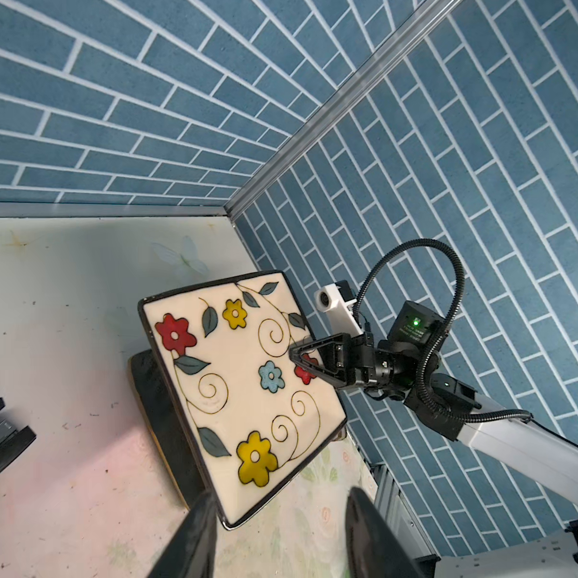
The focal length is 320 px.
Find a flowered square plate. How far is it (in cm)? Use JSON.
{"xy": [258, 412], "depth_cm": 35.6}
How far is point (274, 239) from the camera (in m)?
0.82
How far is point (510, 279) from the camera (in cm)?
61.6
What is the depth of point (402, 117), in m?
0.64
